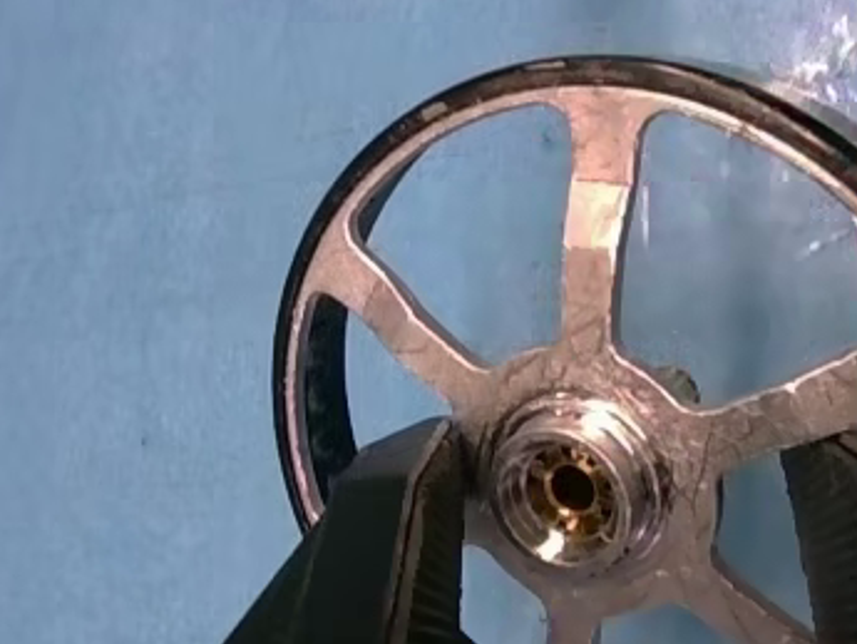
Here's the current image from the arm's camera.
How wide does the hub @ (577, 498) measure, in cm? Answer in JSON.
Answer:
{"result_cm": 1.7}
Depth reading at the hub @ (577, 498), in cm? Answer in JSON.
Answer:
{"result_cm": 10.0}
